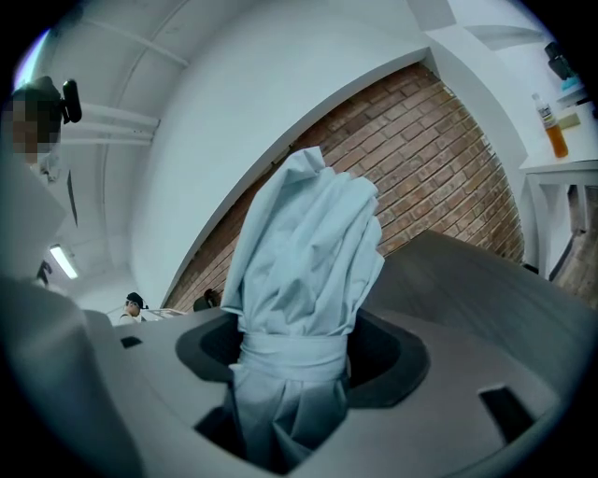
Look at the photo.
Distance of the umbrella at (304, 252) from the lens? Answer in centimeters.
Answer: 6.7 centimeters or so.
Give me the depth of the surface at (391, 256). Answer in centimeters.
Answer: It's 53.9 centimeters away.
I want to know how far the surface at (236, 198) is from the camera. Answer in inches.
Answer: 28.5 inches from the camera.
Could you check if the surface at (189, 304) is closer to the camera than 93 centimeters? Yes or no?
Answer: No
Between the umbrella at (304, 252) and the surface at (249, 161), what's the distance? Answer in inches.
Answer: Around 25.1 inches, point to point.
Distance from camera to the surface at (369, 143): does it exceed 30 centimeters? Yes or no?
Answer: Yes
